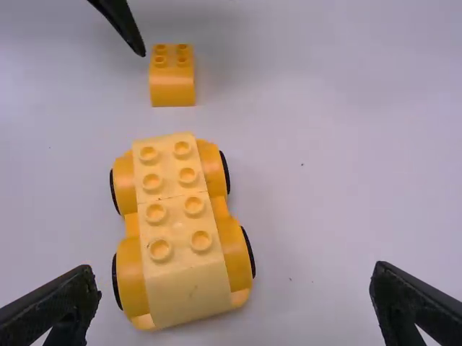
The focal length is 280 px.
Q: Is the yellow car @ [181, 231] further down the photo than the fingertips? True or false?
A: False
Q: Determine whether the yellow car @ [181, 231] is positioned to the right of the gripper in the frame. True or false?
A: False
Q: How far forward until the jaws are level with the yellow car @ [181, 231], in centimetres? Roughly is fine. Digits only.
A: 2
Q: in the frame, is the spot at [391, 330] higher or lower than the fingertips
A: Lower
